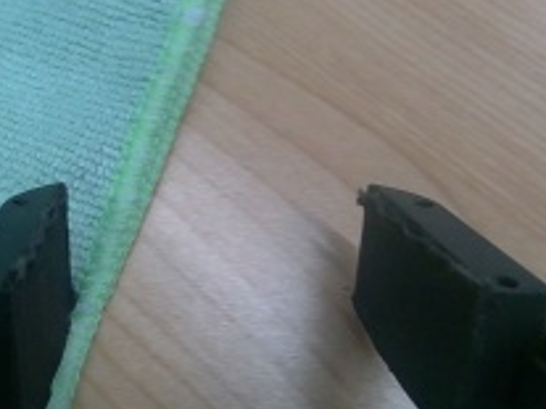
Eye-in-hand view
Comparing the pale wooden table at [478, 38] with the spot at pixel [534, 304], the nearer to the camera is the spot at pixel [534, 304].
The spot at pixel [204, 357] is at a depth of 4.2 inches.
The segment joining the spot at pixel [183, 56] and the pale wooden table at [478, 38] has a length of 2.8 inches.
